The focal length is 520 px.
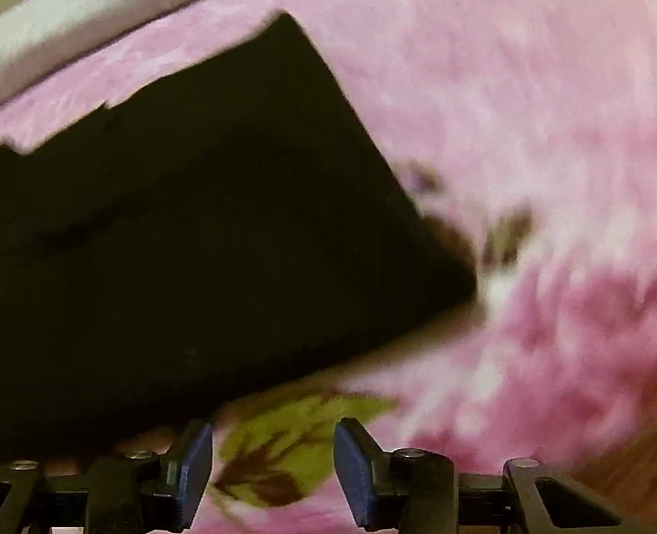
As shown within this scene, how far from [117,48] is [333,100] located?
0.552 meters

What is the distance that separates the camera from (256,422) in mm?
226

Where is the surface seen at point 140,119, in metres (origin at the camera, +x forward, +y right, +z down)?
(0.487, -0.187, -0.152)

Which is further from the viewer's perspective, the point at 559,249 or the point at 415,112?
the point at 415,112

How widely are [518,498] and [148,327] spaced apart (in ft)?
0.779

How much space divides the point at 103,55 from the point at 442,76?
0.618m

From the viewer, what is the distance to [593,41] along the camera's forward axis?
380 millimetres

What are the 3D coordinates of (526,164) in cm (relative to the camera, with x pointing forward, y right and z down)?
(29.3, 12.0, -6.2)

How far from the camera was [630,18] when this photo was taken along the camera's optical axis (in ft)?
1.304

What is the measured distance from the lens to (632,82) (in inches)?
12.79

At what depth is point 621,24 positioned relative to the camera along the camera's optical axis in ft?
1.287

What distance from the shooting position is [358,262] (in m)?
0.263

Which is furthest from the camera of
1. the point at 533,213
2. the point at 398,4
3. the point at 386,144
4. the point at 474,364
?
the point at 398,4

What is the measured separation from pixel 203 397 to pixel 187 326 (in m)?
0.045

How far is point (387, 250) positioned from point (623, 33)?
1.096 ft

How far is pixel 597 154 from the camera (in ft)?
0.923

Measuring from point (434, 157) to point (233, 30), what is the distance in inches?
17.40

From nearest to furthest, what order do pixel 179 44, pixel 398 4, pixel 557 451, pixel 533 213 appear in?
pixel 557 451, pixel 533 213, pixel 398 4, pixel 179 44

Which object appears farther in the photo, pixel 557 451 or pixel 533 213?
pixel 533 213

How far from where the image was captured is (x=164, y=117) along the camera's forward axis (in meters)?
0.468

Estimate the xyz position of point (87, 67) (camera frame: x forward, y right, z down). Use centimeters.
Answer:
(74.7, -38.6, -33.7)

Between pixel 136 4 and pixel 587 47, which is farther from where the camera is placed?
pixel 136 4

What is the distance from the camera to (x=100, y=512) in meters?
0.067
